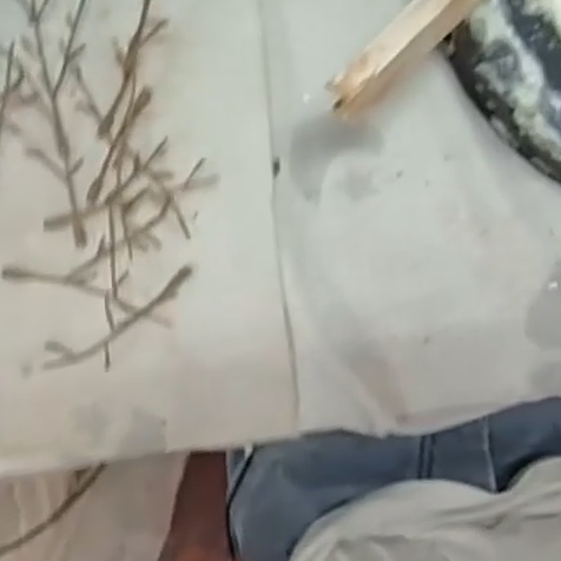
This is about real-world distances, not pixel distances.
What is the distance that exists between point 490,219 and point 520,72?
0.259 ft

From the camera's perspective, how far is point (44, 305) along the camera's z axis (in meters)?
0.383

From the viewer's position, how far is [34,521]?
2.035 feet

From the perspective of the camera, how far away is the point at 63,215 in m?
0.376

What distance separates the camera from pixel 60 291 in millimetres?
382

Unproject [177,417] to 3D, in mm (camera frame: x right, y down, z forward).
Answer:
(-48, 64, 386)

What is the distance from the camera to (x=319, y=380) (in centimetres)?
37.8

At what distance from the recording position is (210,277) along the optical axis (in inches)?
15.07

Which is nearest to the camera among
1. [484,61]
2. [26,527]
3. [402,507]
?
[484,61]

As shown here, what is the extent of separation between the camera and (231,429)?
0.389 m

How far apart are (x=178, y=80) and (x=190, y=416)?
0.167 meters

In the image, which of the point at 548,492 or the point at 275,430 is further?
the point at 548,492

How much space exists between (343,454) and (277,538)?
6.3 centimetres

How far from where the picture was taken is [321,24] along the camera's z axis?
366mm

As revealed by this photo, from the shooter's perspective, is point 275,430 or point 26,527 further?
point 26,527

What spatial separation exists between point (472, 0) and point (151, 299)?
0.691ft

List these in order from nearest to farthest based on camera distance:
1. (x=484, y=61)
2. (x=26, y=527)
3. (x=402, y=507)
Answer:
1. (x=484, y=61)
2. (x=402, y=507)
3. (x=26, y=527)

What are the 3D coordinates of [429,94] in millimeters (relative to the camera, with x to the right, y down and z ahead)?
(77, -96, 366)

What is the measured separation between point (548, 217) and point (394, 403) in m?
0.125

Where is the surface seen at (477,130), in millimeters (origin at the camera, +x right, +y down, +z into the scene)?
(103, -78, 367)

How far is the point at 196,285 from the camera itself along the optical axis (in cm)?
38.3

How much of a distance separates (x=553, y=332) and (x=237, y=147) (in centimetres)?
18.8
